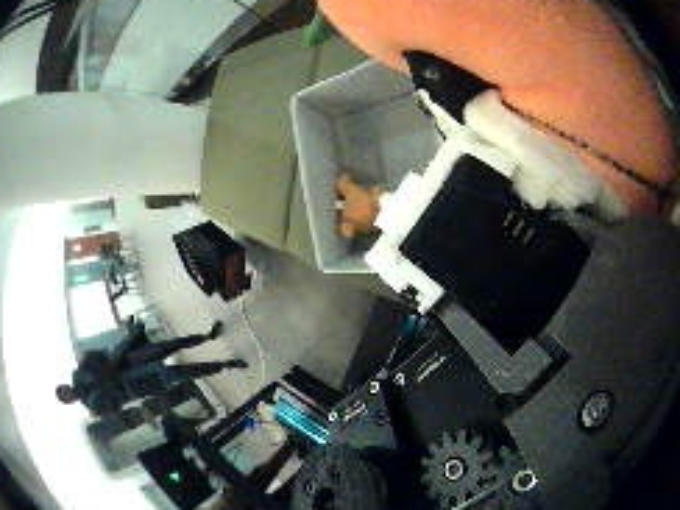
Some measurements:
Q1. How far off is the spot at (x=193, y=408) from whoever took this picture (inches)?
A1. The spot at (x=193, y=408) lies at roughly 111.9 inches from the camera.

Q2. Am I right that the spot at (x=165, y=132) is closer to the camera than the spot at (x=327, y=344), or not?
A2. Yes.

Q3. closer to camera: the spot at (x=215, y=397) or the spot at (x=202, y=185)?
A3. In the comparison between the spot at (x=215, y=397) and the spot at (x=202, y=185), the closer to the camera is the spot at (x=202, y=185).

